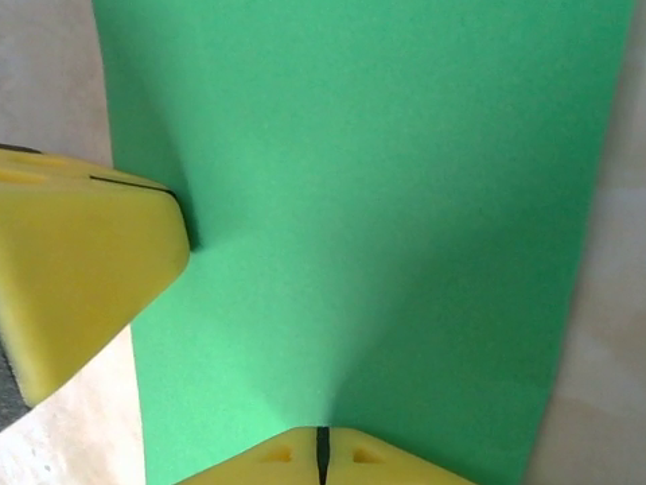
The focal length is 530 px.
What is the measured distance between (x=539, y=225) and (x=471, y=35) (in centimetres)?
2.4

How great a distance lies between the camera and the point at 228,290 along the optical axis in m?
0.104

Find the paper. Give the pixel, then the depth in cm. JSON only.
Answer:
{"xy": [376, 197], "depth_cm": 7.8}

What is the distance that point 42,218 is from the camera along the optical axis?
0.081 m

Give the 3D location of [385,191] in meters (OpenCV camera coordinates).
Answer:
(0.009, -0.007, 0.077)

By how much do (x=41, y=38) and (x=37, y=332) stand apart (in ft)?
0.244

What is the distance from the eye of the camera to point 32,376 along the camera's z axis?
0.083 meters

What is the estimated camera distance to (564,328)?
0.218ft

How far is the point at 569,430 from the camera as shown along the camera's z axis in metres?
0.070

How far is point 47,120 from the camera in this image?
0.420ft

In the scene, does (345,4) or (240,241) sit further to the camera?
(240,241)

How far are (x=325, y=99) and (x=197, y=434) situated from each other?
3.43 inches

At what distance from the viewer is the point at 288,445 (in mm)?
82

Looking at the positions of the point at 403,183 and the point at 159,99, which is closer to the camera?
the point at 403,183

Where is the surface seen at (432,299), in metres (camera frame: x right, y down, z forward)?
(0.016, 0.008, 0.077)

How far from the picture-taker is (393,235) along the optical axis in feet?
0.256

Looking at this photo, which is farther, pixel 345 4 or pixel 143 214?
pixel 143 214
